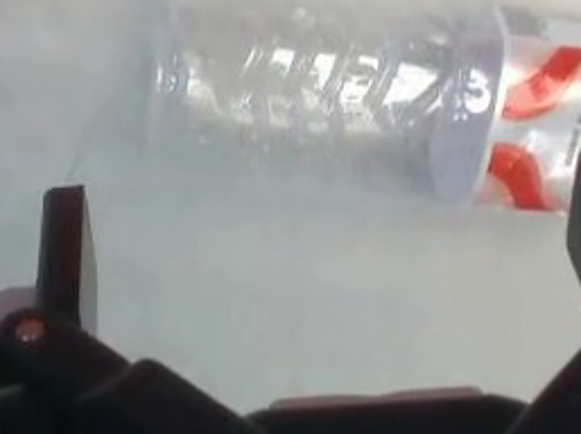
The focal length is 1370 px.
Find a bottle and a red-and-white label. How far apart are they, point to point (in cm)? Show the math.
Bottle: pixel (455, 98), depth: about 43.7 cm
Red-and-white label: pixel (575, 75), depth: about 43.6 cm
Difference across the image: about 3.8 cm
Depth difference = 43.7 - 43.6 = 0.1 cm
Distance = sqrt(difference across the image^2 + depth difference^2) = sqrt(3.8^2 + 0.1^2) = 3.8 cm
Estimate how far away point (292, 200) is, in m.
0.515
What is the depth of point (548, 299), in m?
0.541
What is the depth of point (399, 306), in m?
0.541
